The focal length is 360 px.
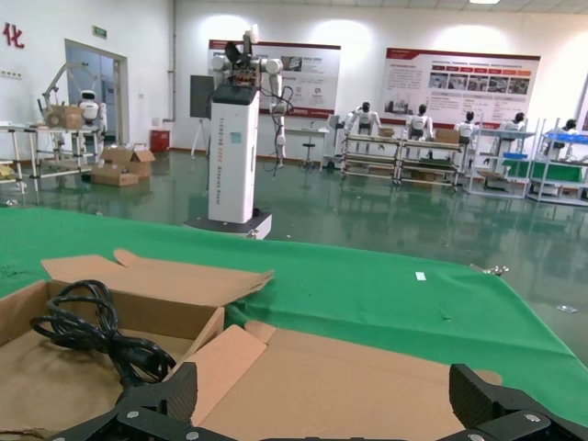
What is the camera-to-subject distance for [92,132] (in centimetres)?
477.4

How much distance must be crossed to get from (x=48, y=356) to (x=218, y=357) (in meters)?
0.20

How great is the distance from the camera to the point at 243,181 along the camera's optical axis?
2.53 m

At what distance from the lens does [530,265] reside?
9.721ft

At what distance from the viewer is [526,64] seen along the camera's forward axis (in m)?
6.01

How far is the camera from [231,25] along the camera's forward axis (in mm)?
6509

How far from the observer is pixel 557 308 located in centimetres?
229.4

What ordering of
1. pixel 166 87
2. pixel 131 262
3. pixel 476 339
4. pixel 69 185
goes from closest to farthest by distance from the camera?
pixel 476 339, pixel 131 262, pixel 69 185, pixel 166 87

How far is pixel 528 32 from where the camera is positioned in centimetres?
591.6

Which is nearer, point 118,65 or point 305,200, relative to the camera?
point 305,200

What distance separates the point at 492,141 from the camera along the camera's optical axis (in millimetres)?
5907

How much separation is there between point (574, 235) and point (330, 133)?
12.979 ft

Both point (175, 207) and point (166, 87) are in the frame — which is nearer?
point (175, 207)

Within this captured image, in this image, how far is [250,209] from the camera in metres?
2.71

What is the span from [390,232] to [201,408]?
3.42 meters

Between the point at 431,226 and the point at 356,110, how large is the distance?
10.063ft

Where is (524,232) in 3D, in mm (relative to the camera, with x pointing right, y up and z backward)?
(2470, -112, -3864)

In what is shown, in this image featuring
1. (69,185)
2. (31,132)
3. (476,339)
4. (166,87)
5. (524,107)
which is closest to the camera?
(476,339)

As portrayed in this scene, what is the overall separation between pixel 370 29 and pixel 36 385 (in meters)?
7.03

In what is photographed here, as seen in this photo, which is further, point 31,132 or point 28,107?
point 28,107

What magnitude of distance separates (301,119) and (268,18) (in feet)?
6.11

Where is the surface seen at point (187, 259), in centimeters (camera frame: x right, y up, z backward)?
(-21.2, -7.3, -70.7)

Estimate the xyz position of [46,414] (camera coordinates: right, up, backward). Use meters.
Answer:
(-0.227, -0.175, -0.323)
